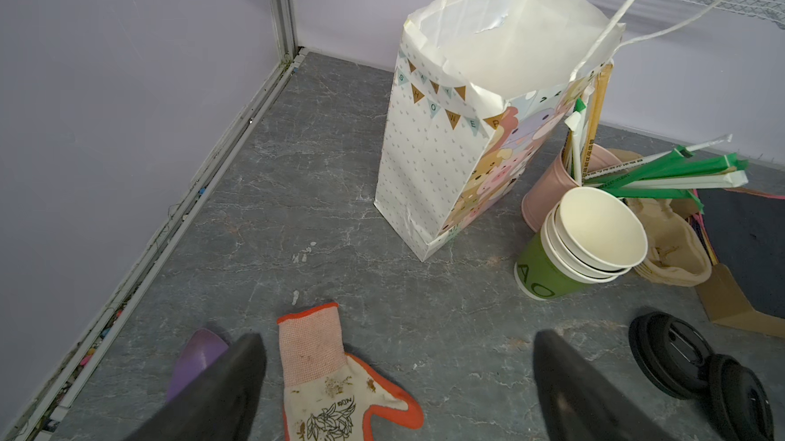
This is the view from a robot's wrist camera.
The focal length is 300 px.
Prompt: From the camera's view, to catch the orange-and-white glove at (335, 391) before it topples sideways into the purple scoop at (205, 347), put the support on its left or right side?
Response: left

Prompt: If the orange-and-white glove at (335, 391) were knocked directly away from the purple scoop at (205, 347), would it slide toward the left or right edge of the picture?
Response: right

